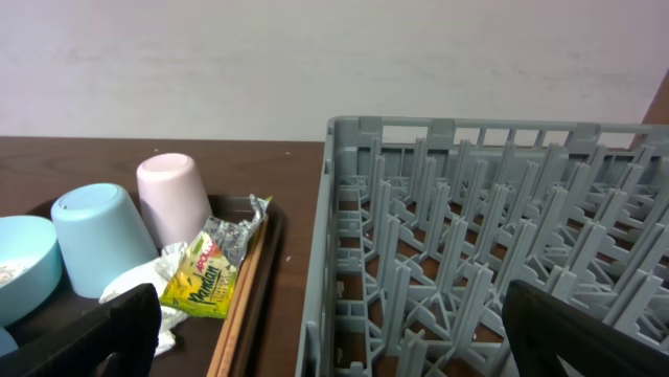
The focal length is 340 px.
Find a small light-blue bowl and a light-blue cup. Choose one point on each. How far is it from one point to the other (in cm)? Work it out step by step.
Small light-blue bowl: at (28, 241), depth ≈ 33.5 cm
Light-blue cup: at (106, 242), depth ≈ 28.4 cm
Offset across the image ≈ 11.2 cm
Depth offset = 33.5 - 28.4 = 5.1 cm
Straight-line distance = √(offset across the image² + depth offset²) = √(11.2² + 5.1²) = 12.3 cm
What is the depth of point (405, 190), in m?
0.444
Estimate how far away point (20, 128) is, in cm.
61.4
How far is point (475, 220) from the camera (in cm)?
40.6
